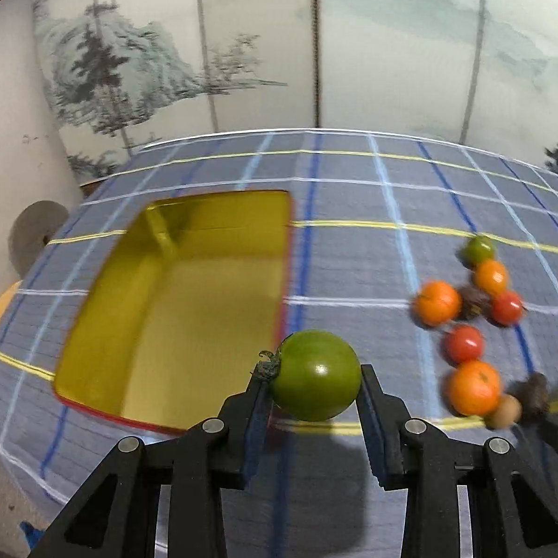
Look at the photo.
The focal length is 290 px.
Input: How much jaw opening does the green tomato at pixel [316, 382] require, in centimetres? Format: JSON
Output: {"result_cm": 3.1}
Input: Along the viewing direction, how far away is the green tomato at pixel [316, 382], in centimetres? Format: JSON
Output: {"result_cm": 9.7}
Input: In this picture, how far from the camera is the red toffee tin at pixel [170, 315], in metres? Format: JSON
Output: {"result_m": 0.240}
